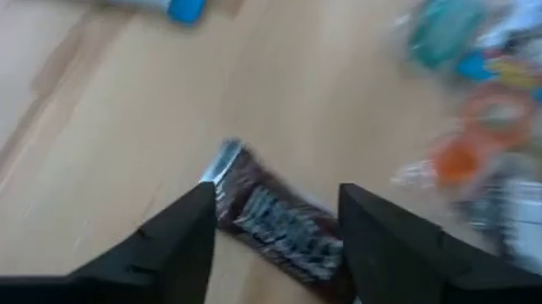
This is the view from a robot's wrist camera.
| fingertips → the dark brown bar @ (282, 233) (inches) | 1 |
